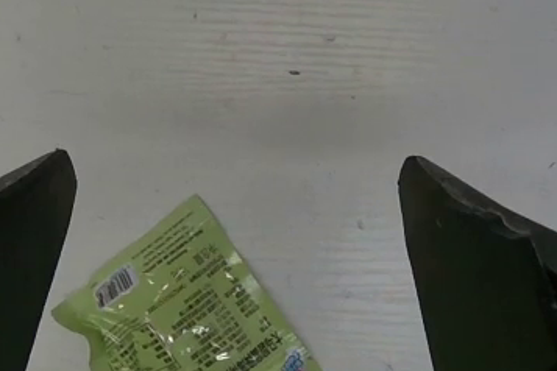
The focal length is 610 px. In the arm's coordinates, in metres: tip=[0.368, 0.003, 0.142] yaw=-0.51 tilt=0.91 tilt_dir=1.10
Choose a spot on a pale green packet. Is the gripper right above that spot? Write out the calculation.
Pale green packet: pixel (200, 362)
Where the gripper would land: (263, 145)
Offset right in the image ≈ -0.027 m
Offset up in the image ≈ -0.095 m
Image right, in the arm's axes = (cos(yaw), sin(yaw)) = (cos(-0.51), sin(-0.51)) = (0.873, -0.488)
Image up, in the arm's axes = (-sin(yaw), cos(yaw)) = (0.488, 0.873)
Move = offset right × image right + offset up × image up = -0.027 × (0.873, -0.488) + (-0.095) × (0.488, 0.873) = (-0.070, -0.070) m
Target = tip + move = (0.368, 0.003) + (-0.070, -0.070) = (0.298, -0.067) m
Length of the move = √((-0.070)² + (-0.070)²) = 0.099 m
Lined up (within 0.02 m)? 0.099 ≥ 0.02, so no
